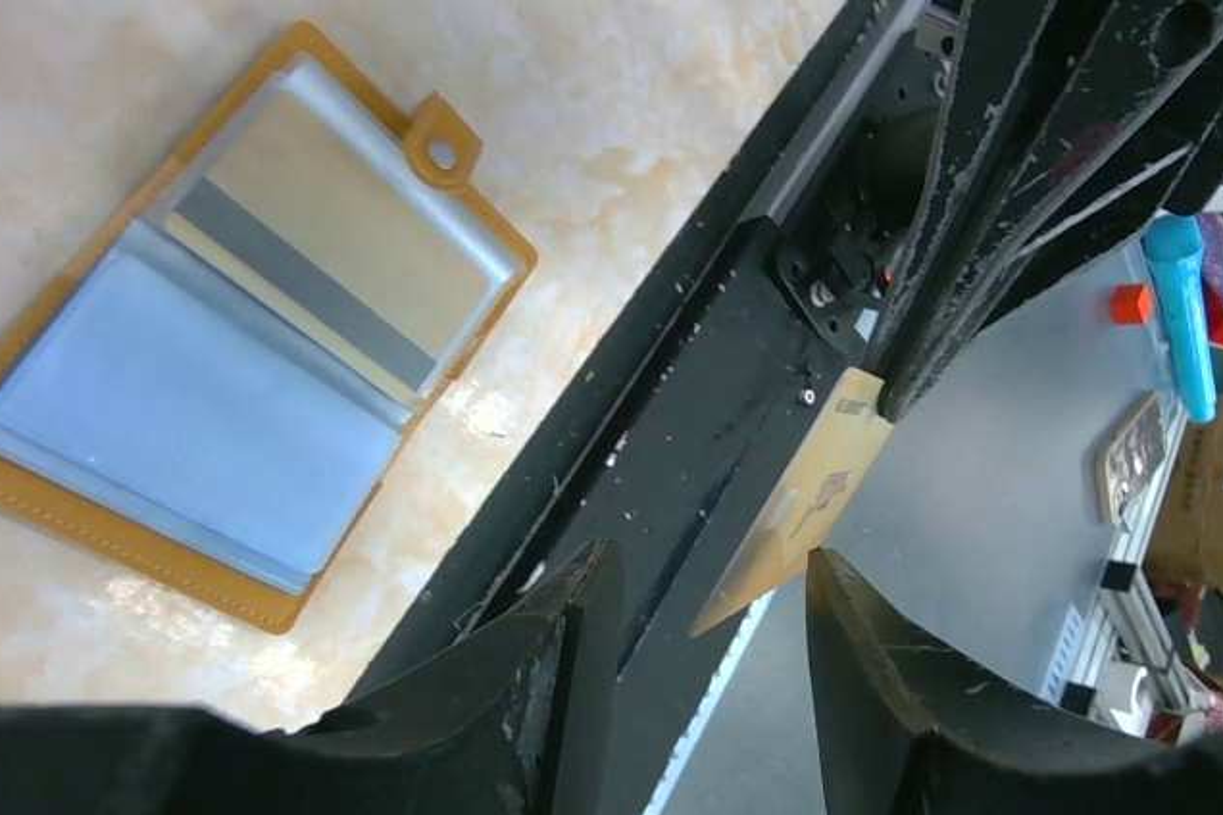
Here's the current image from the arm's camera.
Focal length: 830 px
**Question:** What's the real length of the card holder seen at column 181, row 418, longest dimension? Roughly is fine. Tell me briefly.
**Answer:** around 16 cm

